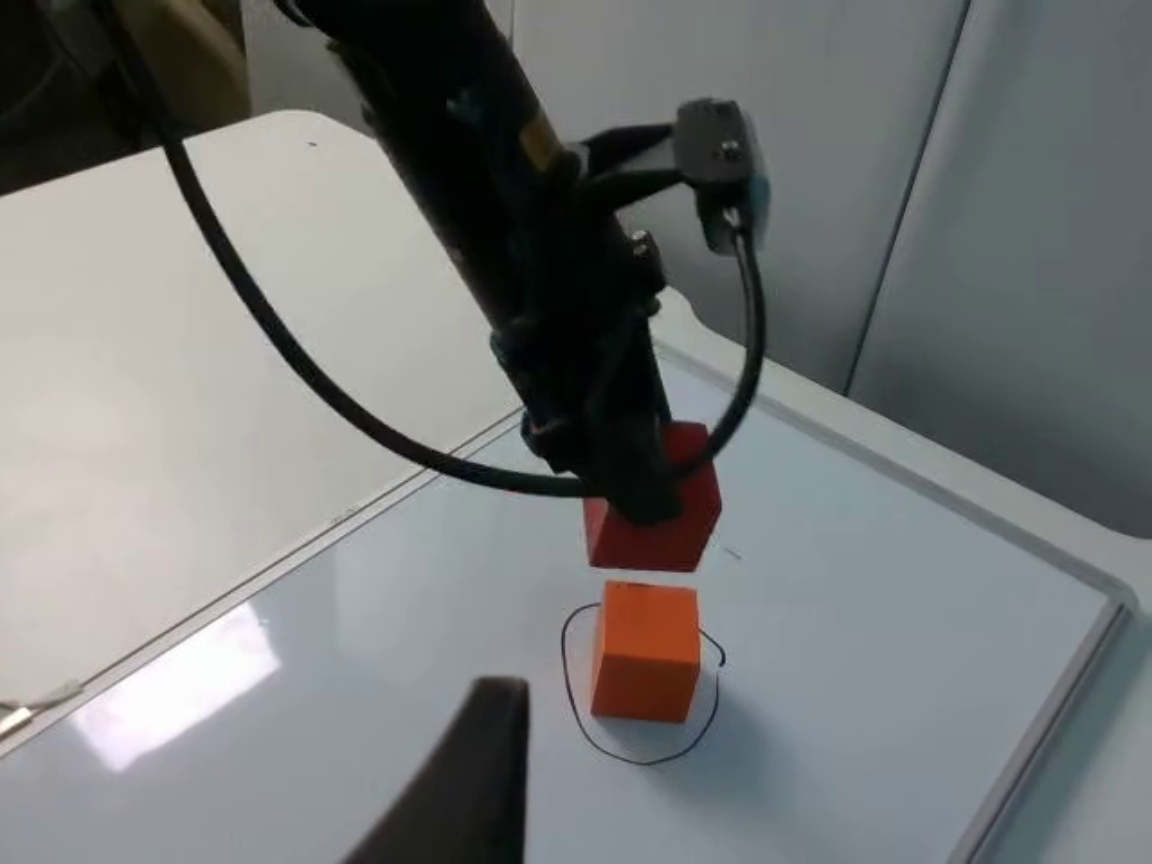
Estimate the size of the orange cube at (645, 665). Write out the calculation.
Physical size ≈ 6.9 cm
Opposite edges: (641, 719), (653, 585)
Size in pixels = √((653 − 641)² + (719 − 585)²) = 135 px
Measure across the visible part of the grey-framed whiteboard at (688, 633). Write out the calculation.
Physical size ≈ 51.8 cm
Opposite edges: (191, 633), (1113, 633)
Size in pixels = 1113 − 191 = 922 px
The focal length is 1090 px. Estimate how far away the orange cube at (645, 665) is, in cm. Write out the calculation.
Distance = focal length × physical size / size in pixels = 1090 × 6.9 / 135 = 55.7 cm
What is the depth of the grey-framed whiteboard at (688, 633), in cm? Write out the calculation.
Distance = focal length × physical size / size in pixels = 1090 × 51.8 / 922 = 61.2 cm
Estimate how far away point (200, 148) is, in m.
1.025
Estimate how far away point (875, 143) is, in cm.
78.1
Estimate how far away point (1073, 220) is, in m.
0.716
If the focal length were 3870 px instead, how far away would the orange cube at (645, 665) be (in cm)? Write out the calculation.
Distance = focal length × physical size / size in pixels = 3870 × 6.9 / 135 = 197.8 cm
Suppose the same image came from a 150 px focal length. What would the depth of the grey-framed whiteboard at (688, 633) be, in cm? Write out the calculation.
Distance = focal length × physical size / size in pixels = 150 × 51.8 / 922 = 8.4 cm
